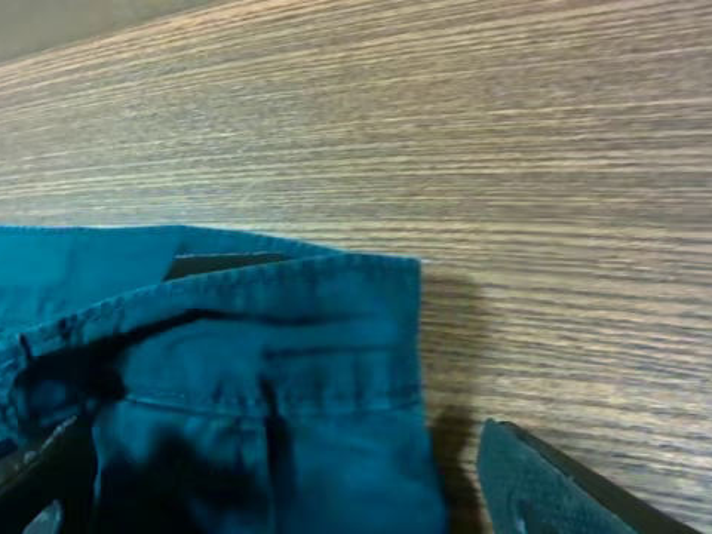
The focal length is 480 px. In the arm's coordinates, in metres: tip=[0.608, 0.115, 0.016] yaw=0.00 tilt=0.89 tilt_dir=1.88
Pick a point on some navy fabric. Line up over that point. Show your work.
Navy fabric: at (241, 368)
Spot straight below the gripper: (322, 446)
Error right in the image ~ -0.018 m
Error up in the image ~ 0.018 m
Image right, in the arm's axes = (cos(yaw), sin(yaw)) = (cos(0.00), sin(0.00)) = (1.000, 0.000)
Image up, in the arm's axes = (-sin(yaw), cos(yaw)) = (0.000, 1.000)
Move = error right * image right + error up * image up = -0.018 * (1.000, 0.000) + 0.018 * (0.000, 1.000) = (-0.018, 0.018) m
Goal = tip + move = (0.608, 0.115) + (-0.018, 0.018) = (0.590, 0.133) m
Length of the move = sqrt((-0.018)**2 + 0.018**2) = 0.025 m
Lined up before moving (within 0.02 m)? 0.025 >= 0.02, so no
